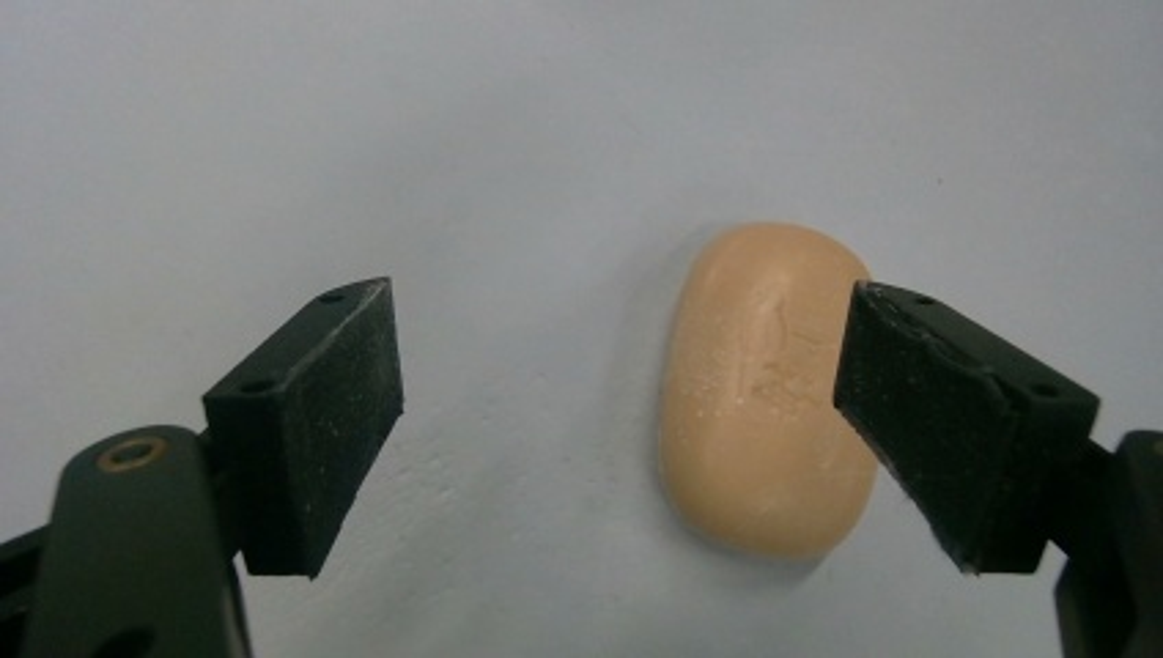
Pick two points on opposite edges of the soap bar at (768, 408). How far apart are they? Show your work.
Actual size ~ 8.9 cm
Endpoints: (768, 223), (768, 552)
Size in pixels = 552 - 223 = 329 px
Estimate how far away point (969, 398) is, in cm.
7.4
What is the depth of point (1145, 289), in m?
0.193
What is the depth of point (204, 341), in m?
0.173
